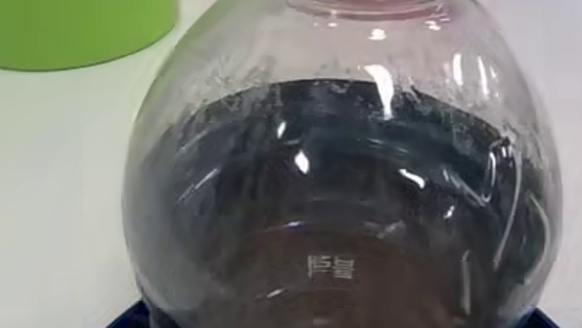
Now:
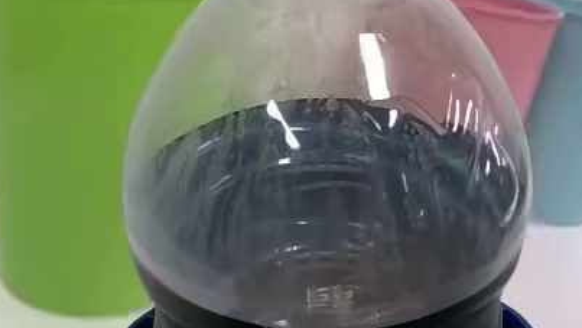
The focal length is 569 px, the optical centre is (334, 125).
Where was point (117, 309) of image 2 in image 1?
[79, 58]
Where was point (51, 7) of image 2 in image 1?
out of view
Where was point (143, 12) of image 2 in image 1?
out of view
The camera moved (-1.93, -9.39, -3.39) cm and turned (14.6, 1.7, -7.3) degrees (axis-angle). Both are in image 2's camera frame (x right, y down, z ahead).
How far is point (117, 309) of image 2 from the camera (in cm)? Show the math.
In image 1: (79, 58)
Lens distortion: small
Corrected for the turn = (79, 58) rotated by (-14.6, -1.7, 7.3) degrees = (61, 170)
Disparity in y = 170 − 309 = -139 px
Pixels from centre = 170 − 125 = 45 px
Depth = (focal length × move down − pixels from centre × move ahead) / disparity = (569 × (-9.39) − 45 × (-3.39)) / (-139) = (-5342.91 − (-152.55)) / (-139) = -5190.36 / (-139) = 37.3 cm
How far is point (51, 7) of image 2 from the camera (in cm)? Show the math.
In image 1: out of view, so can't triangulate
Depth ≈ 28.0 cm
